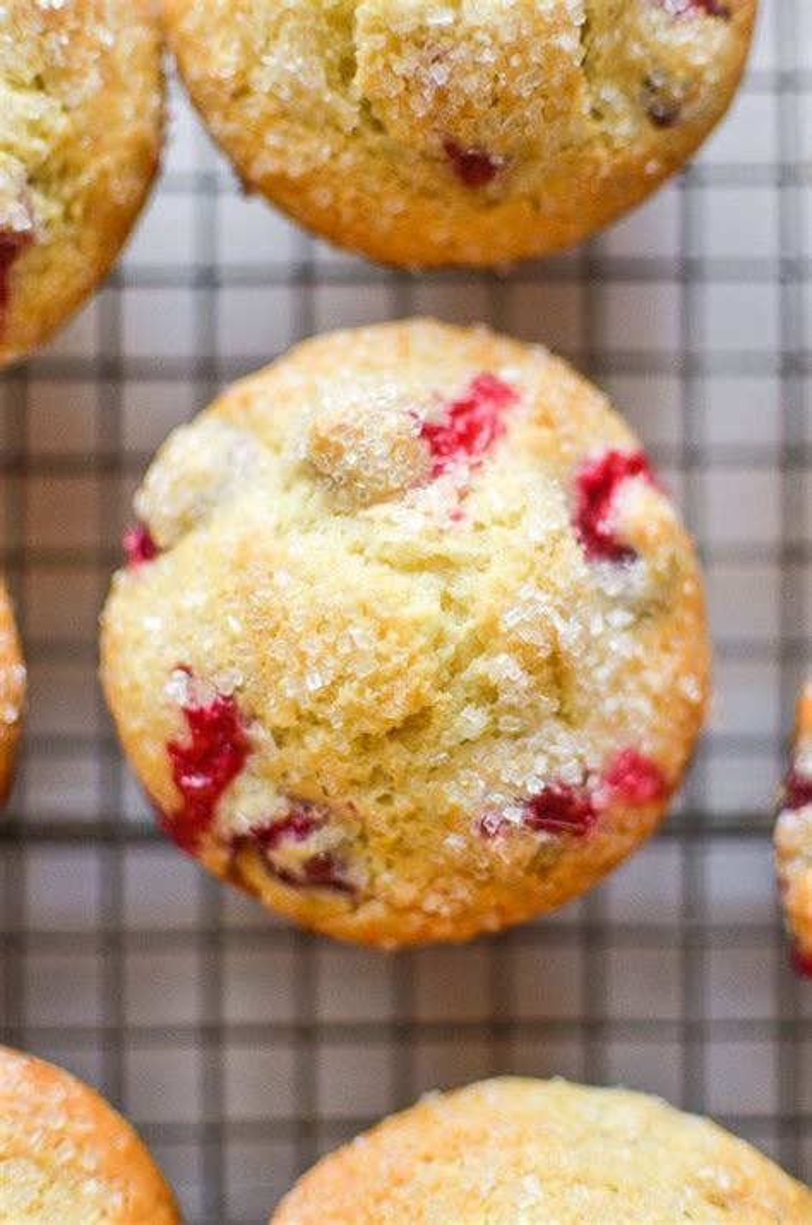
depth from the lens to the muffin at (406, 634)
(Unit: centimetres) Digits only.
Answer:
26.3
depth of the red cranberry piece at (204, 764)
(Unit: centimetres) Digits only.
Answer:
27.4
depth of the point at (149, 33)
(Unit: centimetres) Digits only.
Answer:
28.1
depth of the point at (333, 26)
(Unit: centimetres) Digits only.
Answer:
26.9
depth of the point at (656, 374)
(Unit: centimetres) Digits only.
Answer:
32.2
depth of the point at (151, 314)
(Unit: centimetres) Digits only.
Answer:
32.3
